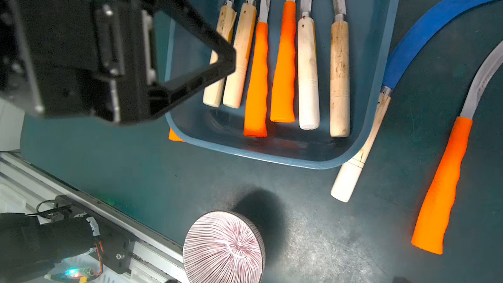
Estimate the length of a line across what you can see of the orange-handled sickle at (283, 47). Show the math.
Physical size ≈ 14.7 cm
Edge pixels: (282, 122), (284, 6)
Size in pixels = √((284 - 282)² + (122 - 6)²) = 116 px
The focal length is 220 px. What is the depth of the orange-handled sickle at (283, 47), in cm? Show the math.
Depth = focal length · physical size / size in pixels = 220 · 14.7 / 116 = 27.9 cm
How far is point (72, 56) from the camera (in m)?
0.098
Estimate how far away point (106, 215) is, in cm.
39.2
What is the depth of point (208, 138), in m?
0.274
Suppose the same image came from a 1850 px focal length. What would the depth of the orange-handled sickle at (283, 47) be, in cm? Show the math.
Depth = focal length · physical size / size in pixels = 1850 · 14.7 / 116 = 234.4 cm
